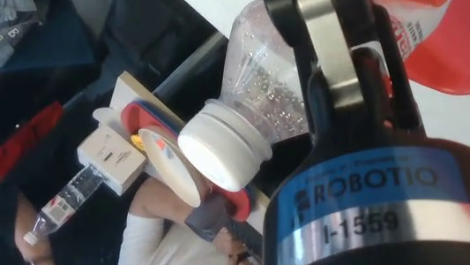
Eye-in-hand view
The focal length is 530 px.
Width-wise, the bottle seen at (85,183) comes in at 0.06 metres.
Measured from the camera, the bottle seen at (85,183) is 1.30 metres away.
